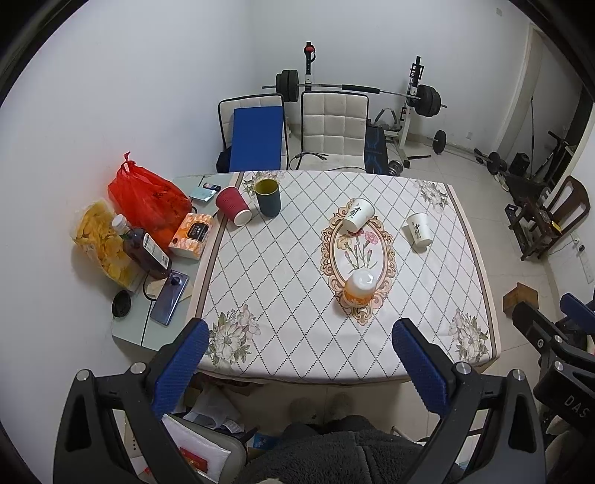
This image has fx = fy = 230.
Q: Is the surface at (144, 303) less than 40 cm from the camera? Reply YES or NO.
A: NO.
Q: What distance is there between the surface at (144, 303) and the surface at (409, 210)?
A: 91.0 cm.
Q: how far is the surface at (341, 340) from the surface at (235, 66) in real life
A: 180.3 cm.
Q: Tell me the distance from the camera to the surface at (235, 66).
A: 121.1 cm.
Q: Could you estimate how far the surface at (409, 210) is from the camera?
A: 71.4 cm.
